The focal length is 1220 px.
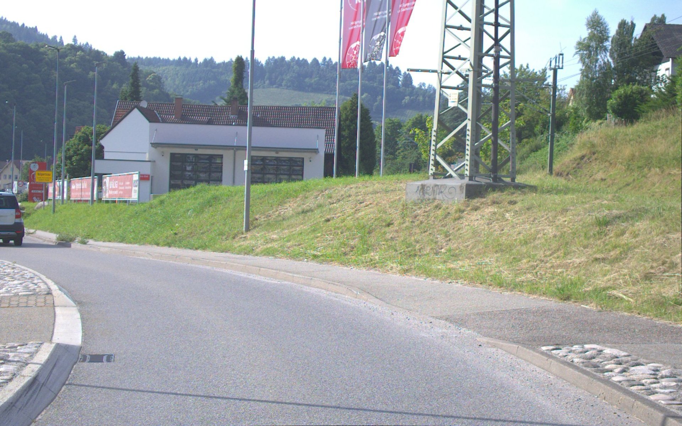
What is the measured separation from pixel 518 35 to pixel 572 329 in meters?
13.8

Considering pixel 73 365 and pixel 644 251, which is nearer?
pixel 73 365

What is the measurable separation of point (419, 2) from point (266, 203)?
874cm

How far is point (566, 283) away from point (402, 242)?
7.82m

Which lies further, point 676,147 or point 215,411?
point 676,147

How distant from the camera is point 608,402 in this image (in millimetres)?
8537

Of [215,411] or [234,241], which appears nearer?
[215,411]

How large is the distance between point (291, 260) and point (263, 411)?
618 inches

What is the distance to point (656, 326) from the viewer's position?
12.7 m

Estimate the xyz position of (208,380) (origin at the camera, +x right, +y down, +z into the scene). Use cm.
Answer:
(-101, 133, 944)

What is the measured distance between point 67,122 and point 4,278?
1604 inches

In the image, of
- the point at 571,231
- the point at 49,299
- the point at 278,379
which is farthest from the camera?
the point at 571,231

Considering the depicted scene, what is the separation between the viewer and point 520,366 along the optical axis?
408 inches

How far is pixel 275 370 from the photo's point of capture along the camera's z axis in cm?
999

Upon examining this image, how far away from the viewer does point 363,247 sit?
79.4 feet

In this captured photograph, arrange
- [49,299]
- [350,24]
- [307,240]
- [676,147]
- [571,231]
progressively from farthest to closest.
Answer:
[676,147] > [350,24] > [307,240] > [571,231] > [49,299]

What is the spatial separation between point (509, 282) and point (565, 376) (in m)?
7.66

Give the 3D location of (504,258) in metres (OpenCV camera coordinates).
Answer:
(2.67, 0.80, 19.61)

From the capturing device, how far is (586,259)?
17.5m

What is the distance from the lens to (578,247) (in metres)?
18.3

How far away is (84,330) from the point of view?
1262 cm

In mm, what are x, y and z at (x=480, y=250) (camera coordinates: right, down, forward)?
(2438, 716, 20977)

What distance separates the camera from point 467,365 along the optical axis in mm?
10372
